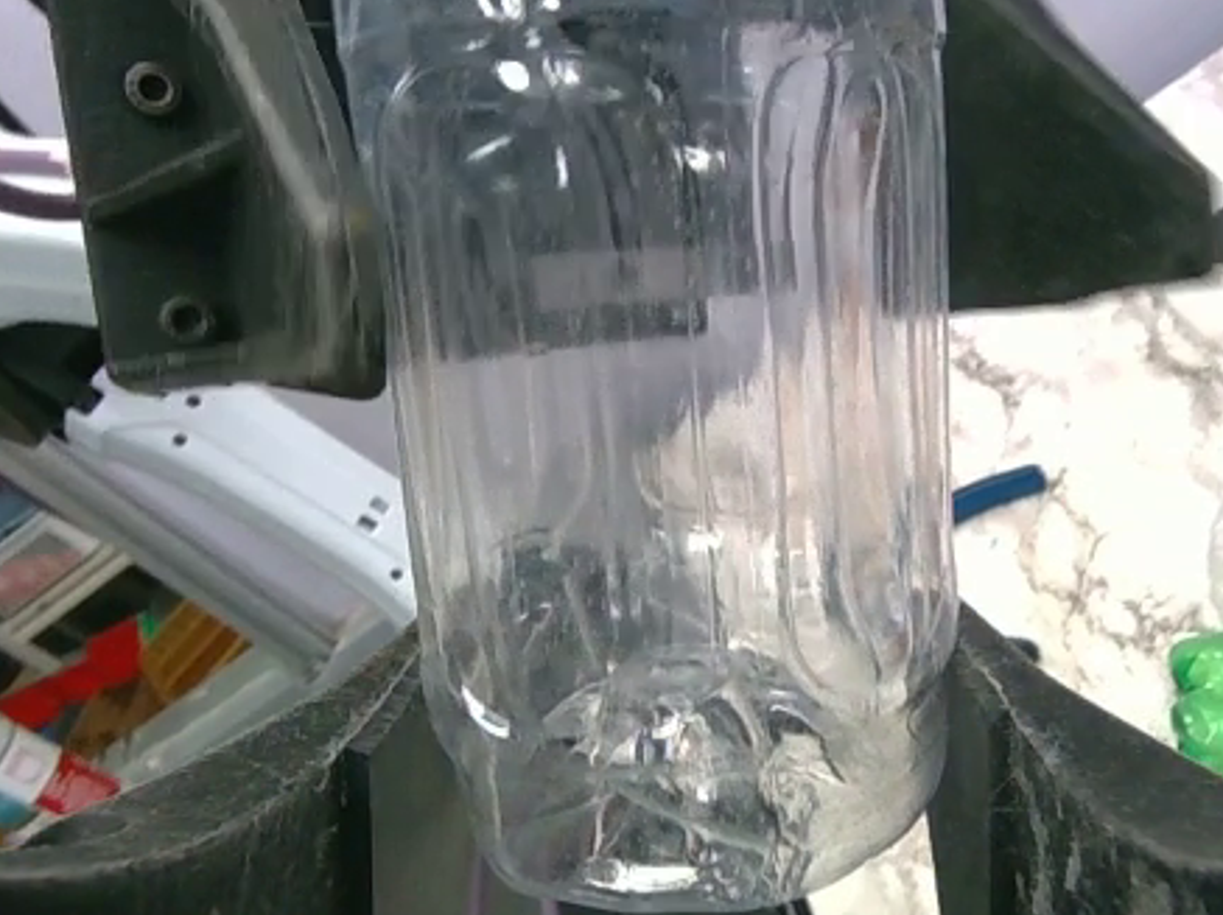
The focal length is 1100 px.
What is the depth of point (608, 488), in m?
0.099
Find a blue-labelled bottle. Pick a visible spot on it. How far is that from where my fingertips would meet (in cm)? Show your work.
Where the fingertips would meet: pixel (718, 616), depth ≈ 14.9 cm
Blue-labelled bottle: pixel (645, 23), depth ≈ 9.2 cm
Ahead = object depth - fingertip depth = 9.2 - 14.9 = -5.7 cm
Right of the fingertips ≈ -0.4 cm
Down from the fingertips ≈ -5.7 cm
Straight-line distance = √(ahead² + right² + down²) = √((-5.7)² + (-0.4)² + (-5.7)²) = 8.1 cm
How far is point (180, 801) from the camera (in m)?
0.082
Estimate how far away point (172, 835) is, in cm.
7.2
